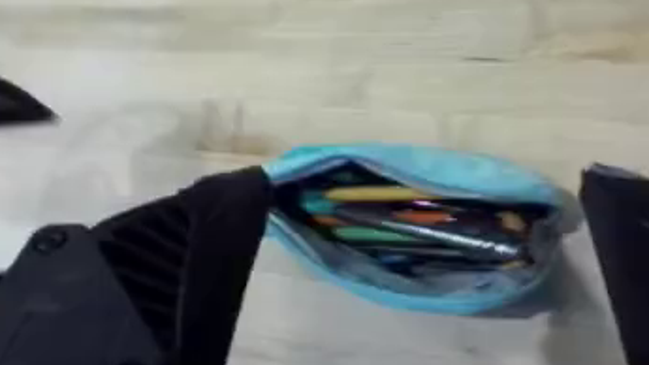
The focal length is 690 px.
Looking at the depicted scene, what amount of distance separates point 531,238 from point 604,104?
0.383 feet

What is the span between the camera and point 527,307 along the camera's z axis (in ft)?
1.479

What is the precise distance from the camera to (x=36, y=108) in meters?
0.485

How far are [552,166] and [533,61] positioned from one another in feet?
0.270

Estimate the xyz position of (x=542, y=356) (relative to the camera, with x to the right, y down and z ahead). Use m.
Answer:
(0.141, 0.113, 0.440)

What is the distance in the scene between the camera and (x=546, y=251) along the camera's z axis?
16.38 inches

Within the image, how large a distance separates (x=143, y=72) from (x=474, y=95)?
0.332m

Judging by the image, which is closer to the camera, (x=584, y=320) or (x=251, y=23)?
(x=584, y=320)

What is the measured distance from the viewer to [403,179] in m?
0.410

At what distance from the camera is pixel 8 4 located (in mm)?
802

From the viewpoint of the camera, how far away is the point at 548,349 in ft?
1.440

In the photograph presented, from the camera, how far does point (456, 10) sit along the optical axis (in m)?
0.527

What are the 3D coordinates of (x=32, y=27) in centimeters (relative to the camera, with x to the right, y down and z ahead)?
(-30.6, -16.7, 77.0)

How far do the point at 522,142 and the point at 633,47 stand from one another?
0.102 m

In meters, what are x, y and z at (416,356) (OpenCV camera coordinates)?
(0.065, 0.120, 0.483)

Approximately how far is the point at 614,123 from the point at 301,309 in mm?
267

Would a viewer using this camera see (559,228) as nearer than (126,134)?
Yes

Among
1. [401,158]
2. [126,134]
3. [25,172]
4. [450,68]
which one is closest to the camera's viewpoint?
[401,158]

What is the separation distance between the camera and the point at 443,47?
1.725 ft

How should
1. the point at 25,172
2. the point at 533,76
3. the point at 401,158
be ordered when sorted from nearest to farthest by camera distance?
1. the point at 401,158
2. the point at 533,76
3. the point at 25,172

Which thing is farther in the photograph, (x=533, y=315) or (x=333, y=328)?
(x=333, y=328)

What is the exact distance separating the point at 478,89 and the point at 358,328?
0.646 ft

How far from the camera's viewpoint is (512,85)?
1.607ft
